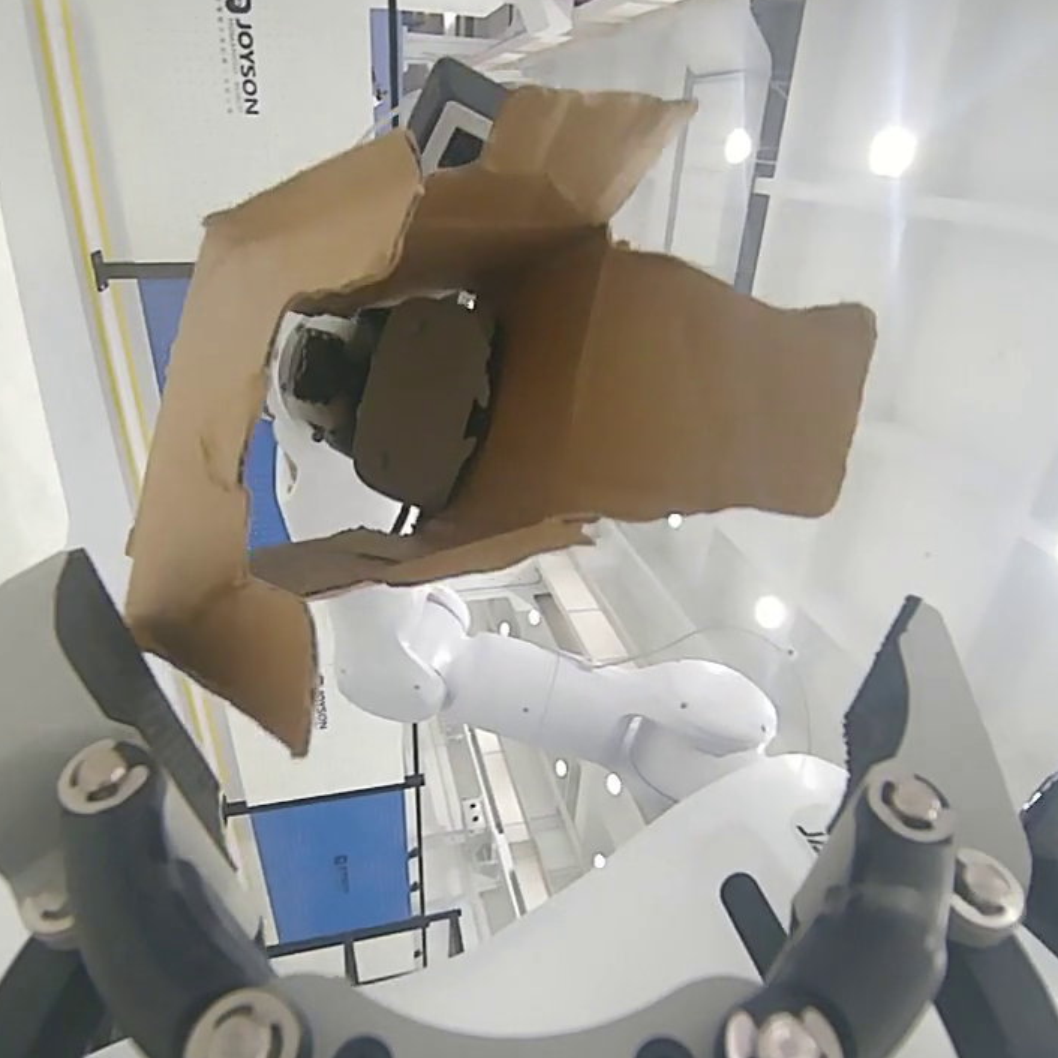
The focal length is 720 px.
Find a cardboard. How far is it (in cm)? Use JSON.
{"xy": [649, 388], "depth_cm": 14.3}
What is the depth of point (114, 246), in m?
2.62
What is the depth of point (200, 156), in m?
2.51
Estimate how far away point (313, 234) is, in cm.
11.1
